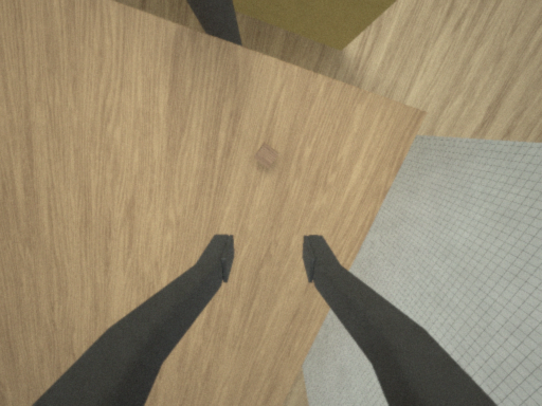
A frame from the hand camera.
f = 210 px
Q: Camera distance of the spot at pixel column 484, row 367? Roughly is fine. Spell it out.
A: sixteen inches
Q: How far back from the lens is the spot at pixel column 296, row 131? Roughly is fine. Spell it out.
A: sixteen inches
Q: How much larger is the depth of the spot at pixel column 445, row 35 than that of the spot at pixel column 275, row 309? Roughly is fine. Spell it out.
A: twenty-one inches
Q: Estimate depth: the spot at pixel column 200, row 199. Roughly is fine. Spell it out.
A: seventeen inches
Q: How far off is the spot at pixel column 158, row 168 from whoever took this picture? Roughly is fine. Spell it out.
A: sixteen inches
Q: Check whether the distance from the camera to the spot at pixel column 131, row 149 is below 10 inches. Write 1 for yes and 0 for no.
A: 0
